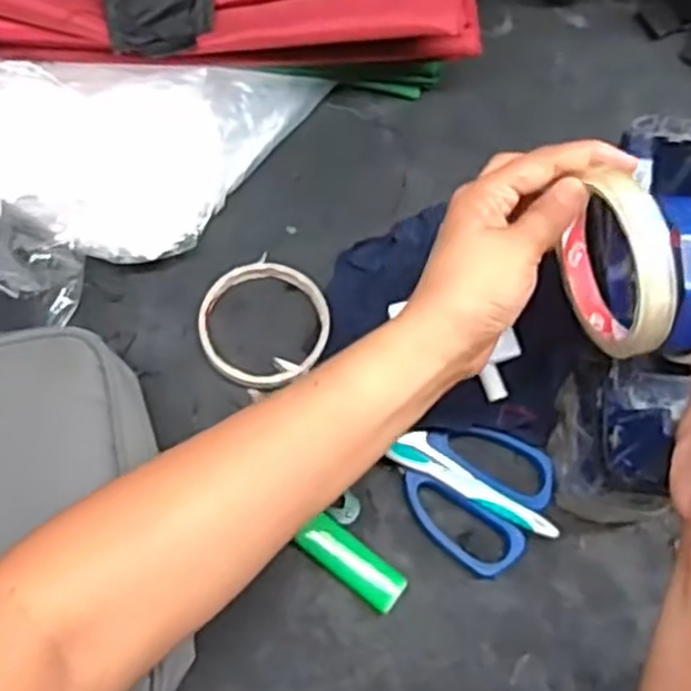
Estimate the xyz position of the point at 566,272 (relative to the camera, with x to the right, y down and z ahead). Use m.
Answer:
(0.115, -0.039, 0.435)

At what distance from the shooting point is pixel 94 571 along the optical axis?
0.297m

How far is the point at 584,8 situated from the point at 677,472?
411 mm

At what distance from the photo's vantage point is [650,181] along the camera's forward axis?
1.493ft

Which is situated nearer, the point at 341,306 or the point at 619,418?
the point at 619,418

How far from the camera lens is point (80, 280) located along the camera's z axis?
0.486m

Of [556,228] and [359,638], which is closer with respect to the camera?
[556,228]

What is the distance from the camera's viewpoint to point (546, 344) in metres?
0.492

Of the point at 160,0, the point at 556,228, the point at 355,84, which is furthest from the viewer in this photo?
the point at 355,84

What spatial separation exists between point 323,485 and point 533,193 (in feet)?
0.563

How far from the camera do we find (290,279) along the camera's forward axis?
518 mm

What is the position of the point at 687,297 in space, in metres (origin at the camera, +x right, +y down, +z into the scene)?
(0.148, -0.022, 0.368)

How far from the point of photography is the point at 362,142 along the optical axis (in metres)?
0.567

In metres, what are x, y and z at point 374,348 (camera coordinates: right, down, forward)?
(0.012, 0.001, 0.358)

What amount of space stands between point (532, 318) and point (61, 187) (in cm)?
31.1

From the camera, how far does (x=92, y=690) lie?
11.48 inches

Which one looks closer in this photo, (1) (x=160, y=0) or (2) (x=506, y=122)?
(1) (x=160, y=0)

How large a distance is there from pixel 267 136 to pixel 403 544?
284 mm

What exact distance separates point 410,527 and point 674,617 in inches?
6.28

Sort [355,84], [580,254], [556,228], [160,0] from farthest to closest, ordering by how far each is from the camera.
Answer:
[355,84] > [160,0] > [580,254] > [556,228]

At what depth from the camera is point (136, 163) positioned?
0.502 metres

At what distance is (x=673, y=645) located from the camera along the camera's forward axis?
358mm

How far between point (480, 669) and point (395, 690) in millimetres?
49
